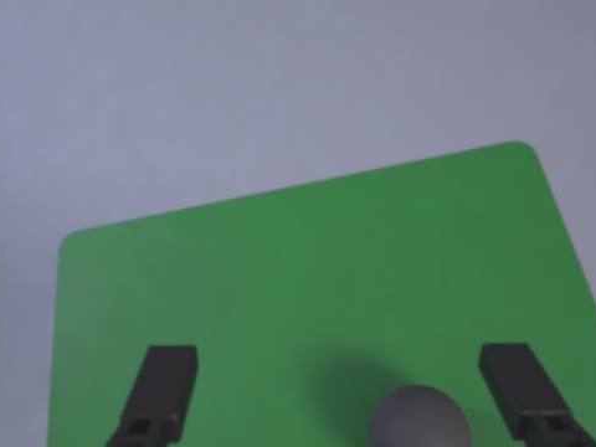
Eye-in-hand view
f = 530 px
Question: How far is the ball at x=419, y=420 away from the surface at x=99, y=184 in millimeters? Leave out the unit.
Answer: 217

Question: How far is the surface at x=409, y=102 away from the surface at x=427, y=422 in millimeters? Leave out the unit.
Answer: 174

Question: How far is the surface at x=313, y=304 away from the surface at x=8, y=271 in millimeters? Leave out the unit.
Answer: 171

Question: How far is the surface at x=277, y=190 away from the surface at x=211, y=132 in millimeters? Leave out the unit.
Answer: 58

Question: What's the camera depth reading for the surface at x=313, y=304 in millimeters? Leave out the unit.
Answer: 253

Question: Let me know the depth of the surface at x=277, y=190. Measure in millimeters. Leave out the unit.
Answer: 282

